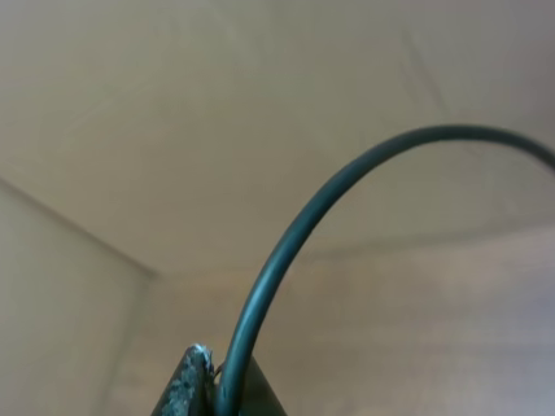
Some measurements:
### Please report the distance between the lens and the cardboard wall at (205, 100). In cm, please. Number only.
51.0

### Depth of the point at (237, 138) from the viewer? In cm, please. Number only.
55.7

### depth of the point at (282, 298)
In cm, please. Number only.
80.5

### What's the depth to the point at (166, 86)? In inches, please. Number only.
19.7

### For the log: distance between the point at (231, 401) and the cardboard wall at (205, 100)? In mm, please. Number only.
479

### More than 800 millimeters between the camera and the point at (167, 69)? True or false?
false

